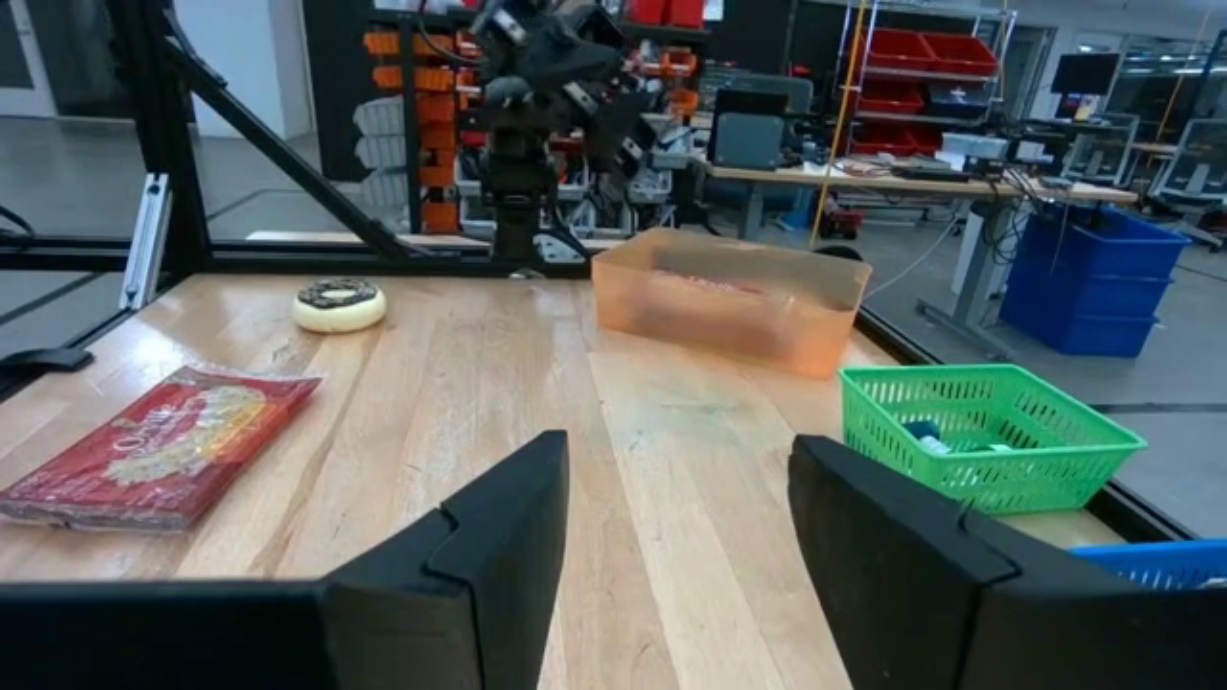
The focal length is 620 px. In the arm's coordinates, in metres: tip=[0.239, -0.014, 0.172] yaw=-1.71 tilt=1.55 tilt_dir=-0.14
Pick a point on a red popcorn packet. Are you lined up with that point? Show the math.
Red popcorn packet: at (142, 476)
Where the gripper would land if lowered vertically: below the image
Error right in the image ≈ -0.274 m
Error up in the image ≈ 0.203 m
Image right, in the arm's axes = (cos(yaw), sin(yaw)) = (cos(-1.71), sin(-1.71)) = (-0.139, -0.990)
Image up, in the arm's axes = (-sin(yaw), cos(yaw)) = (0.990, -0.139)
Move = error right × image right + error up × image up = -0.274 × (-0.139, -0.990) + 0.203 × (0.990, -0.139) = (0.239, 0.243) m
Goal = tip + move = (0.239, -0.014) + (0.239, 0.243) = (0.478, 0.229) m
Length of the move = √(0.239² + 0.243²) = 0.341 m
Lined up (within 0.02 m)? 0.341 ≥ 0.02, so no
